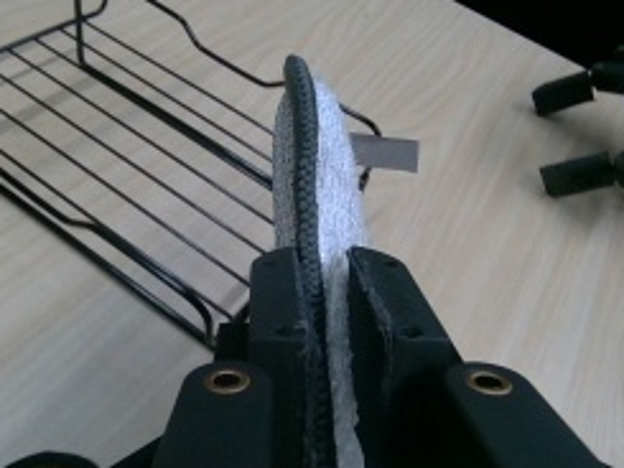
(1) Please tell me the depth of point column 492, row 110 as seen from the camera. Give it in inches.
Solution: 17.4 in
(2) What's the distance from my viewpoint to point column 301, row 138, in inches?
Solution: 5.5 in
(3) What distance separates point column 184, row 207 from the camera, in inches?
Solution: 11.5 in
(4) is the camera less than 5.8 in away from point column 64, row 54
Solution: no
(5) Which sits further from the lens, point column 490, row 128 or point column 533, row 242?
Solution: point column 490, row 128
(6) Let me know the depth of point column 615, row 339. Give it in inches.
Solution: 12.4 in
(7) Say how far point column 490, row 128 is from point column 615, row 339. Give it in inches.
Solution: 7.0 in
